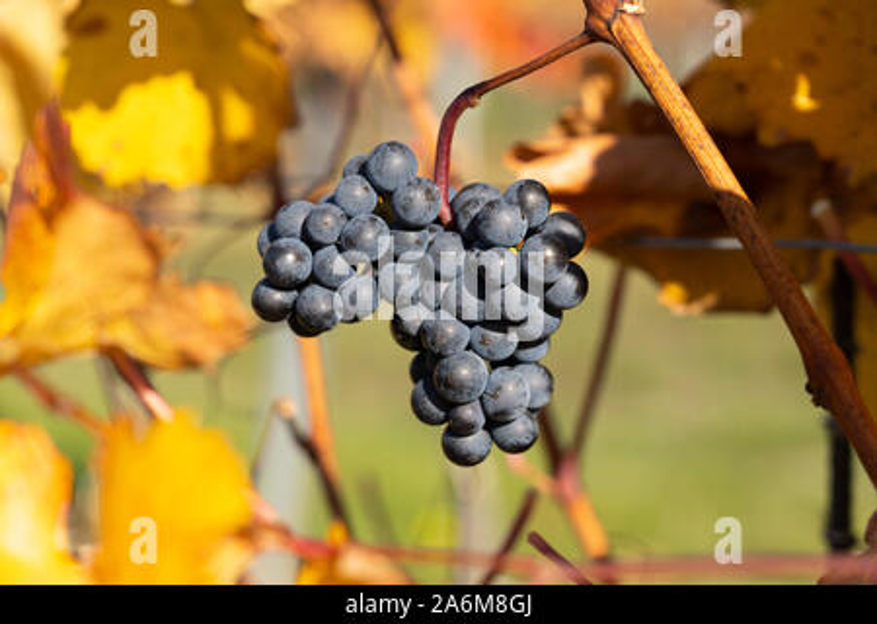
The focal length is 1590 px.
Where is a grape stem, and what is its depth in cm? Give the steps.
Position in the image: (476, 100)
Endpoints: (435, 182), (583, 32)
Apparent span = √((583 - 435)² + (182 - 32)²) = 211 px
Physical span ≈ 5.7 cm
Distance = focal length · physical span / apparent span = 1590 · 5.7 / 211 = 43.0 cm
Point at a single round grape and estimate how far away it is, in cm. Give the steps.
Position in the image: (470, 205)
Endpoints: (457, 229), (486, 184)
Apparent span = √((486 - 457)² + (229 - 184)²) = 54 px
Physical span ≈ 1.5 cm
Distance = focal length · physical span / apparent span = 1590 · 1.5 / 54 = 44.2 cm
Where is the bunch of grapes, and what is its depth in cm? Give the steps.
Position in the image: (437, 291)
Endpoints: (297, 201), (550, 373)
Apparent span = √((550 - 297)² + (373 - 201)²) = 306 px
Physical span ≈ 8.5 cm
Distance = focal length · physical span / apparent span = 1590 · 8.5 / 306 = 44.2 cm
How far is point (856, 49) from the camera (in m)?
0.55
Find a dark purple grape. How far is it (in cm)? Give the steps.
Position in the image: (460, 377)
Endpoints: (435, 389), (486, 367)
Apparent span = √((486 - 435)² + (389 - 367)²) = 56 px
Physical span ≈ 1.5 cm
Distance = focal length · physical span / apparent span = 1590 · 1.5 / 56 = 42.6 cm
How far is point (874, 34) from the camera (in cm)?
55.4
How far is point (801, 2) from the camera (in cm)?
55.0
